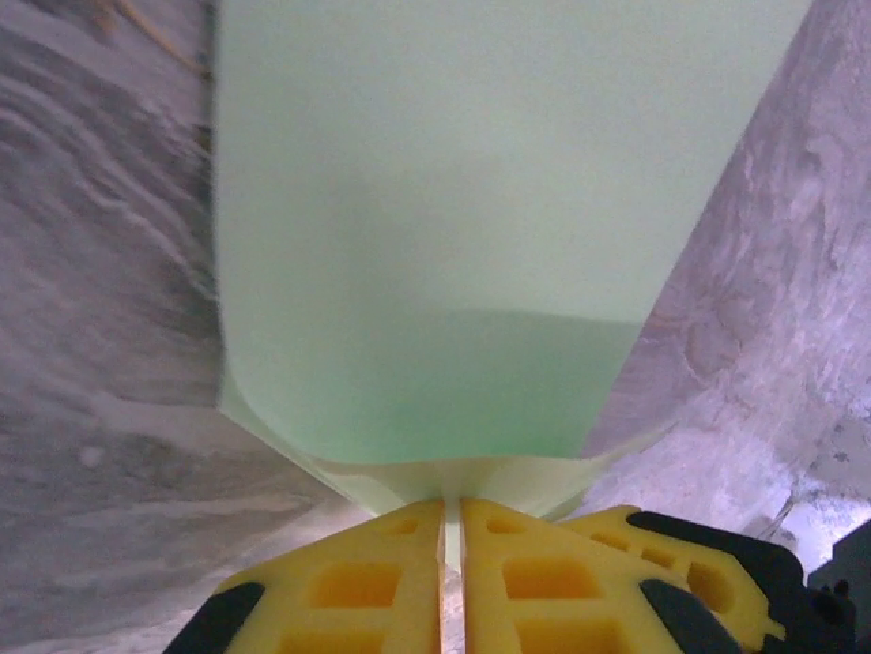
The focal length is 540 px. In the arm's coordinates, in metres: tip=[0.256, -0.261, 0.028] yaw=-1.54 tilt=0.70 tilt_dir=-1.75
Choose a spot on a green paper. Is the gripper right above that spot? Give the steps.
Green paper: pixel (464, 190)
Where the gripper would land: (400, 478)
Error right in the picture ≈ 0.008 m
Error up in the picture ≈ 0.057 m
Picture right, in the arm's axes = (cos(yaw), sin(yaw)) = (cos(-1.54), sin(-1.54)) = (0.031, -1.000)
Picture up, in the arm's axes = (-sin(yaw), cos(yaw)) = (1.000, 0.031)
Move = error right × picture right + error up × picture up = 0.008 × (0.031, -1.000) + 0.057 × (1.000, 0.031) = (0.057, -0.006) m
New position = tip + move = (0.256, -0.261) + (0.057, -0.006) = (0.313, -0.267) m
Distance to move = √(0.057² + (-0.006)²) = 0.057 m
Lined up (within 0.02 m)? 0.057 ≥ 0.02, so no
